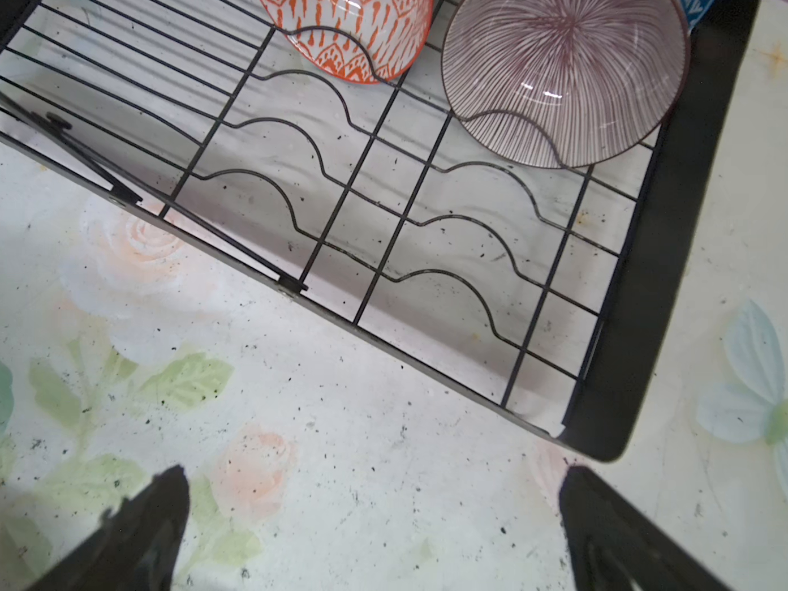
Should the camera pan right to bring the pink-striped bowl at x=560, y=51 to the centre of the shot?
Yes.
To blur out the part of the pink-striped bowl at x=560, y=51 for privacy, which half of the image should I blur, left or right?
Right.
